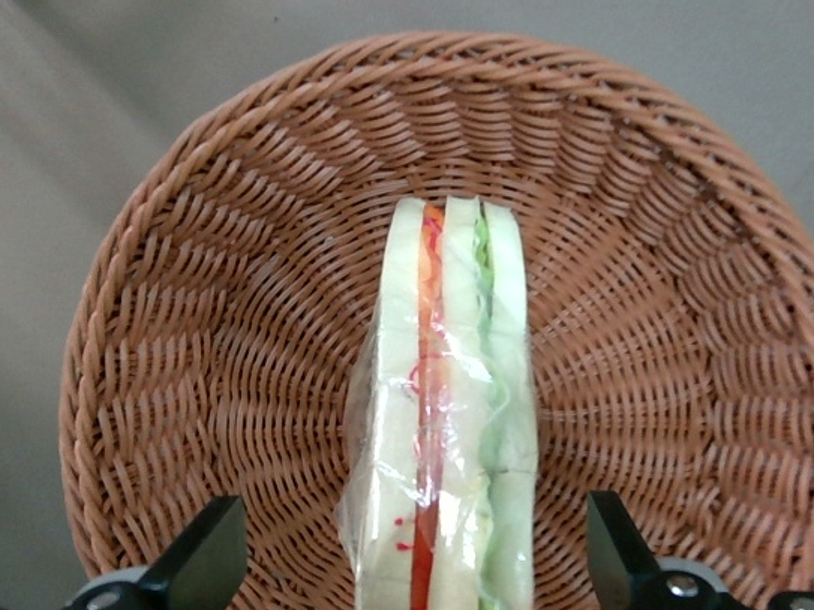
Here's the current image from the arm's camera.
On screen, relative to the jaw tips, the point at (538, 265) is higher.
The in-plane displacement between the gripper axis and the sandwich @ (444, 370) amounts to 0.3 inches to the right and 1.0 inches up.
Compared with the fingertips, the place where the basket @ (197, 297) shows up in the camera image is higher.
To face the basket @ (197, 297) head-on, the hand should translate 3.9 inches to the left and 1.3 inches up.
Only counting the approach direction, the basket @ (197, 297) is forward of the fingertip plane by 3.7 inches.
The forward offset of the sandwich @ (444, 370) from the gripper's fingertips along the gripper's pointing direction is 0.8 inches.
